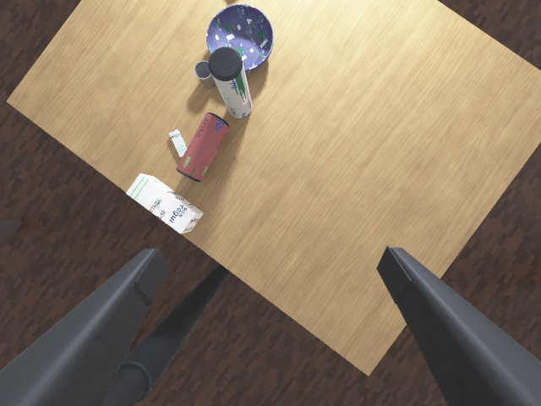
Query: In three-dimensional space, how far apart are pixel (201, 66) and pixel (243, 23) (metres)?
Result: 0.133 m
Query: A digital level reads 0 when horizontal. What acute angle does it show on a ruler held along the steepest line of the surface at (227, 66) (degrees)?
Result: 0 deg
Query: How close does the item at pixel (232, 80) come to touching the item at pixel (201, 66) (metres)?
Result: 0.045 m
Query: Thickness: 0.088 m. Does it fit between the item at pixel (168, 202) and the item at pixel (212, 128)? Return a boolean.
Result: false
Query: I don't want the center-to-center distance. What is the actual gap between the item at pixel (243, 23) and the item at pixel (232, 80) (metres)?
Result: 0.029 m
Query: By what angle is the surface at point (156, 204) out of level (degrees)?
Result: 0 deg
